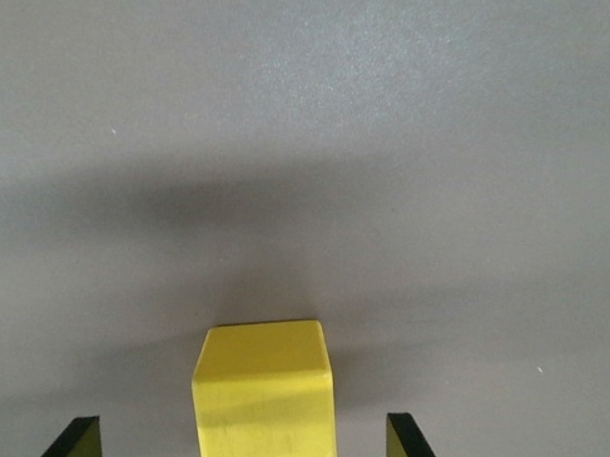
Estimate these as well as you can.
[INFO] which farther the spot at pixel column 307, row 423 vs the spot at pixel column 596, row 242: the spot at pixel column 596, row 242
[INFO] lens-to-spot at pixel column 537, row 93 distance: 19.8 cm
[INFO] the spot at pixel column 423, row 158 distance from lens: 20.0 cm
